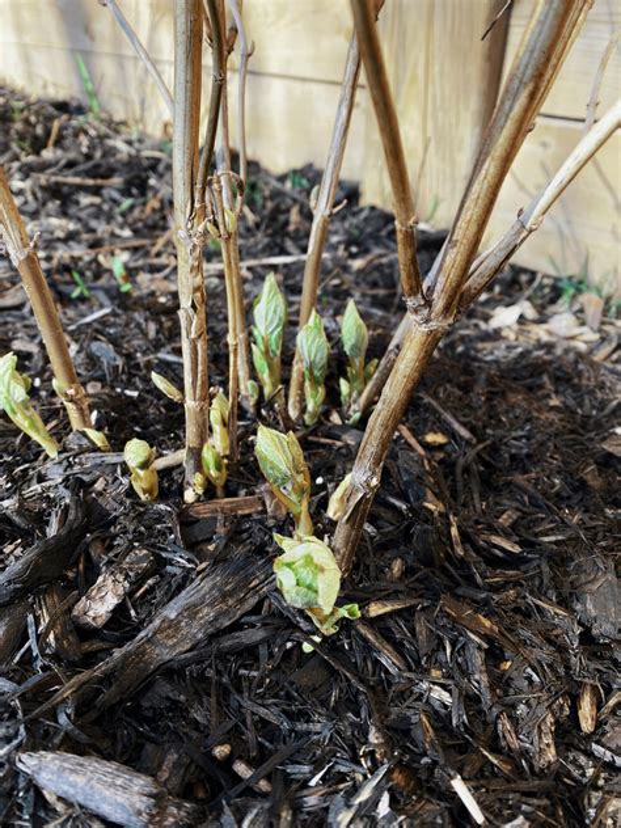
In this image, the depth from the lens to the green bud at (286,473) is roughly 42.2 centimeters.
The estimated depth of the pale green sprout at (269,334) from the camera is 52.4 centimeters.
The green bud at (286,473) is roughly 1.9 centimeters across.
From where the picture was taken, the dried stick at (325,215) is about 48.5 centimeters away.
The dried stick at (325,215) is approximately 0.8 centimeters in width.
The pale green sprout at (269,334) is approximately 1.7 centimeters in width.
